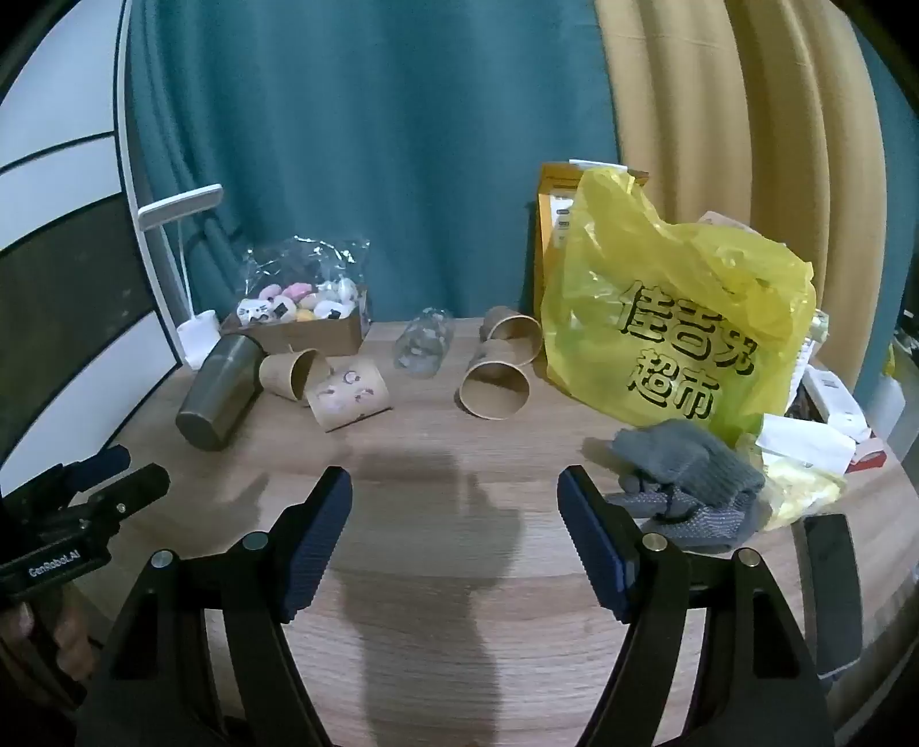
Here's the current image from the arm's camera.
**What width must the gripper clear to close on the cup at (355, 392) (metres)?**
Roughly 0.057 m.

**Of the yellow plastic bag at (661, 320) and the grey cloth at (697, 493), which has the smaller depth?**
The grey cloth is the nearer one.

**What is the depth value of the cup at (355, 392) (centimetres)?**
It's roughly 36.7 cm from the lens.

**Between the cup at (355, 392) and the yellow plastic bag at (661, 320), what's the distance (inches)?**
~13.2 in

